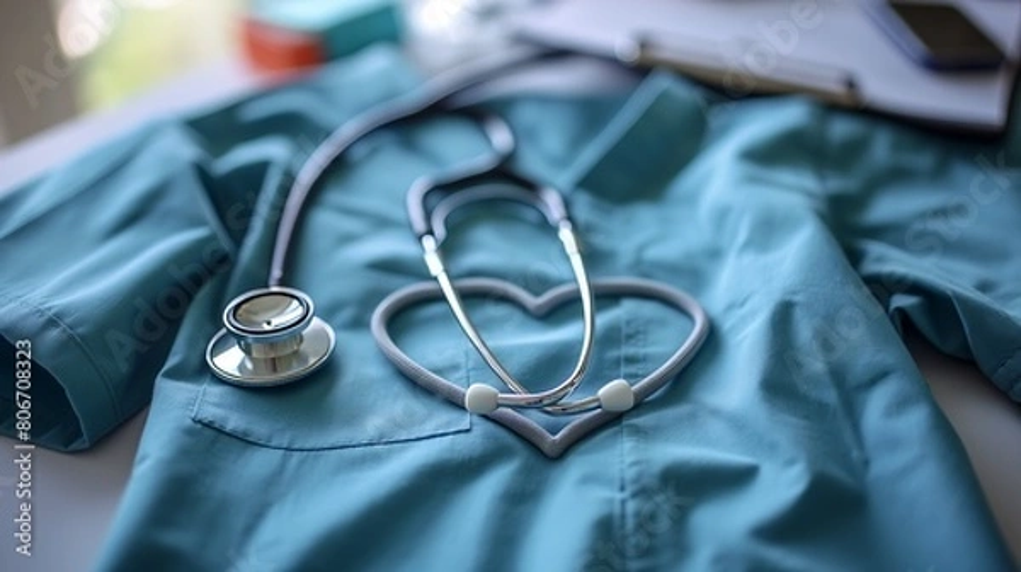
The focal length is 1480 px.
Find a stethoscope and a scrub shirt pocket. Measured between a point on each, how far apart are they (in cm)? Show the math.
Stethoscope: pixel (308, 343), depth ≈ 55.9 cm
Scrub shirt pocket: pixel (339, 404), depth ≈ 54.1 cm
Offset across the image ≈ 2.6 cm
Depth offset = 55.9 − 54.1 = 1.8 cm
Total distance = √(offset across the image² + depth offset²) = √(2.6² + 1.8²) = 3.2 cm
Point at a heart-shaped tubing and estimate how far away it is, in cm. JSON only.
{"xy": [541, 308], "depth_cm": 58.4}
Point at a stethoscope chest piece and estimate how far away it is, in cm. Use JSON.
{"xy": [269, 339], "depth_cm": 53.8}
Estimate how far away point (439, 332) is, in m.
0.58
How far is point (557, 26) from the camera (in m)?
0.78
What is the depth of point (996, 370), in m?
0.55
